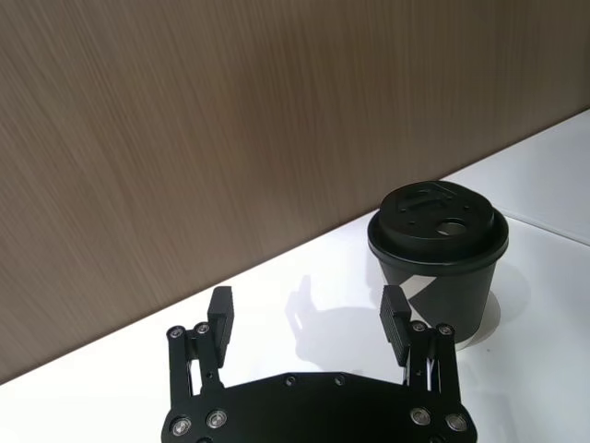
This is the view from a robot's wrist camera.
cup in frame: true
